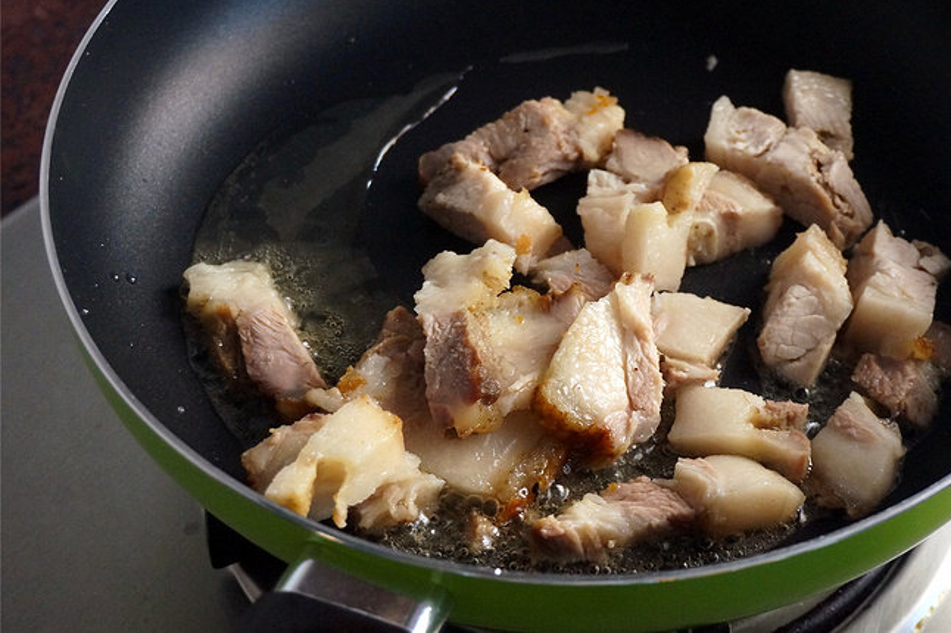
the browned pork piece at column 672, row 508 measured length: 60 millimetres.
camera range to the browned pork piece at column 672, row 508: 376 millimetres.
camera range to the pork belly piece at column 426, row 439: 393 millimetres.
